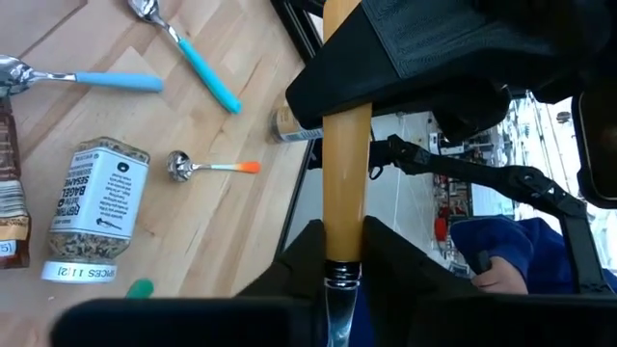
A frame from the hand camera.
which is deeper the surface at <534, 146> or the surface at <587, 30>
The surface at <534, 146>
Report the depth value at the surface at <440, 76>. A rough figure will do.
0.09 m
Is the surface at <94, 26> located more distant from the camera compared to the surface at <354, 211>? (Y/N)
Y
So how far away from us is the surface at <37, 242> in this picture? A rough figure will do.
0.23 m
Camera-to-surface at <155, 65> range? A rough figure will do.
0.32 m
